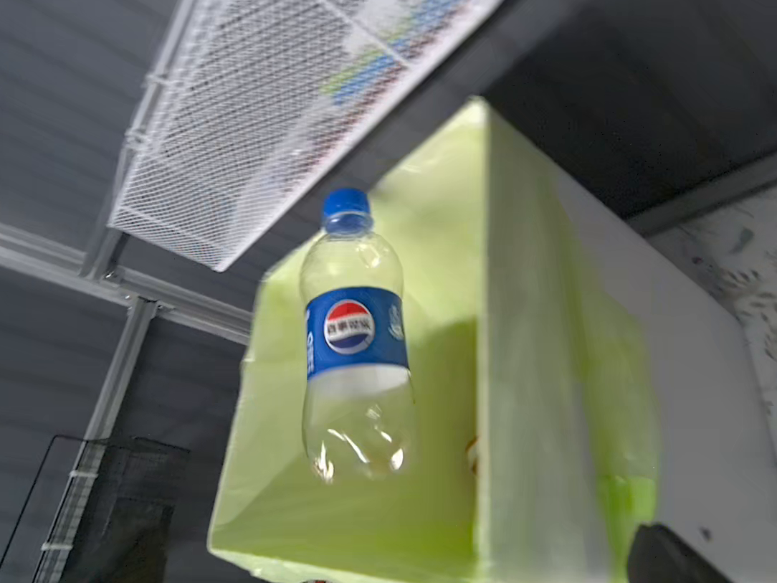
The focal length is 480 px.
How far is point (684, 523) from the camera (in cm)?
24.0
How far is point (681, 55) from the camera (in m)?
0.373
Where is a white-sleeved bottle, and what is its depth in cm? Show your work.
Location: (357, 409)
Endpoints: (338, 190), (363, 476)
Size in the image = sqrt((363 - 338)^2 + (476 - 190)^2) = 287 px
True size: about 16.2 cm
Depth = focal length * true size / size in the image = 480 * 16.2 / 287 = 27.1 cm
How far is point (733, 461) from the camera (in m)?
0.306
